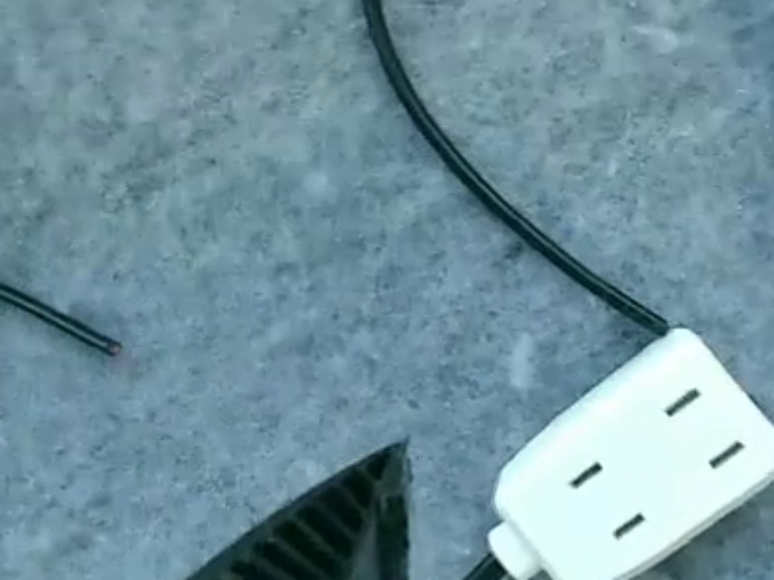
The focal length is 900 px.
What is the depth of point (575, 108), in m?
0.174
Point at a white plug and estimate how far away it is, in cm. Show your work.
Position in the image: (665, 447)
Endpoints: (506, 567), (741, 391)
Apparent size = √((741 − 506)² + (567 − 391)²) = 294 px
Physical size ≈ 5.5 cm
Distance from the camera = focal length × physical size / apparent size = 900 × 5.5 / 294 = 16.8 cm
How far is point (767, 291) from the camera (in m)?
0.172
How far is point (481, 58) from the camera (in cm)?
17.6
